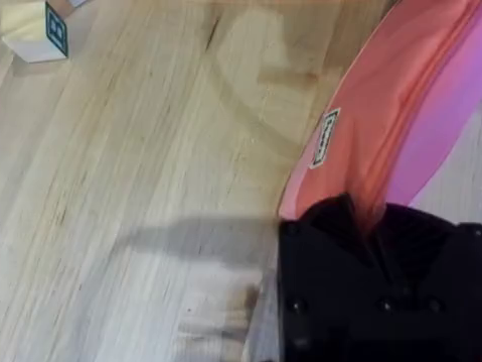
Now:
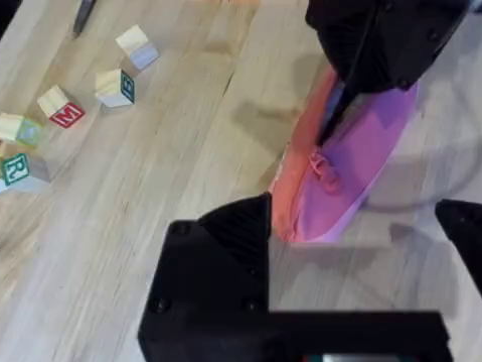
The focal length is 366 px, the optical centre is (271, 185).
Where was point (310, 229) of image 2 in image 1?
moved
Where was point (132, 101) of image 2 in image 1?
[65, 54]
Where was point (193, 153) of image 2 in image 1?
[166, 133]
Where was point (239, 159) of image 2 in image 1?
[236, 142]
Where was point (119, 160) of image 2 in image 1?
[48, 144]
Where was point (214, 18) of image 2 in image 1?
out of view
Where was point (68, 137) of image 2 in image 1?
out of view
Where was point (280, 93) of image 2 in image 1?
[288, 49]
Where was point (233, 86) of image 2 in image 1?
[221, 37]
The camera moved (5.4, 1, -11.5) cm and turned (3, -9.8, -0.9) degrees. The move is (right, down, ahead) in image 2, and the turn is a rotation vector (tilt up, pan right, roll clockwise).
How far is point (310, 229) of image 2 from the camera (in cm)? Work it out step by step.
In image 1: it moved, so can't triangulate
Depth: about 31.6 cm
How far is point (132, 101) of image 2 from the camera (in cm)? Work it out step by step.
In image 1: (65, 54)
Lens distortion: small
Corrected for the turn = (65, 54) rotated by (-3, 9.8, 0.9) degrees = (145, 82)
Parallax in y = 82 - 101 = -19 px
Pixels from centre = 82 - 185 = -103 px
Depth = (focal length * move down - pixels from centre * move ahead) / parallax = (366 * 1 - (-103) * (-11.5)) / (-19) = (366 - 1184.5) / (-19) = -818.5 / (-19) = 43.1 cm
